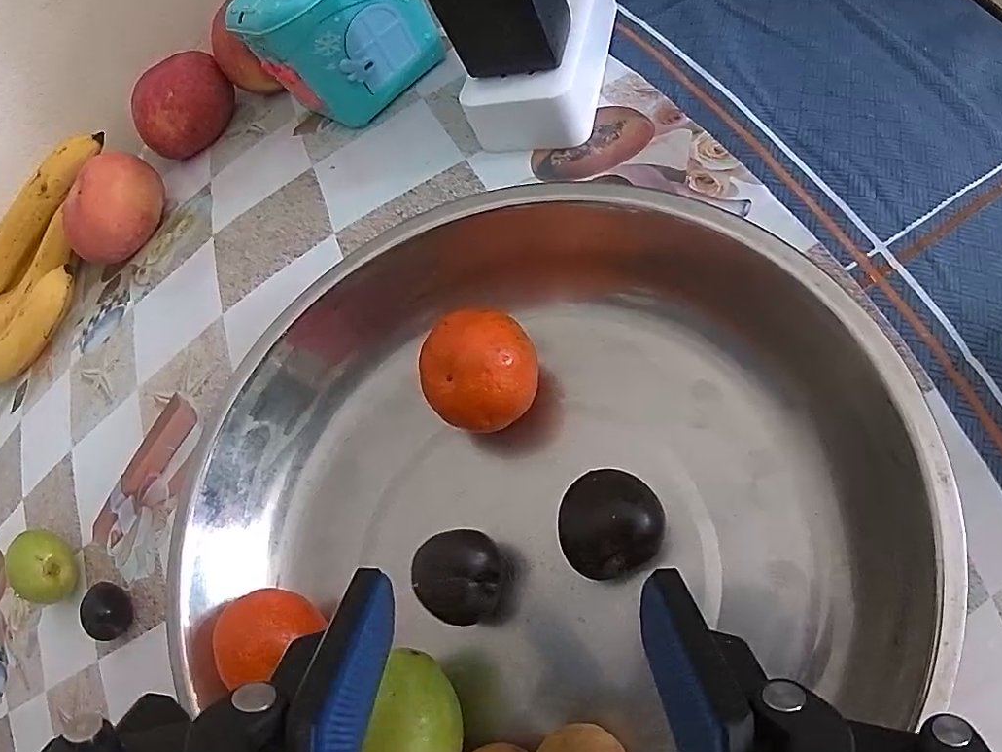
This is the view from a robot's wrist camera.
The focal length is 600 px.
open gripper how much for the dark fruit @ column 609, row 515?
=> ~2.7 cm
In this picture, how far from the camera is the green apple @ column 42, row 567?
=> ~21.5 cm
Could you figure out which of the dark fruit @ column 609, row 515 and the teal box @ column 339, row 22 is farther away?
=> The teal box
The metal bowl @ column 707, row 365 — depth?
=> ~17.0 cm
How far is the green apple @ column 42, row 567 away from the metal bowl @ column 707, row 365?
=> ~30.0 cm
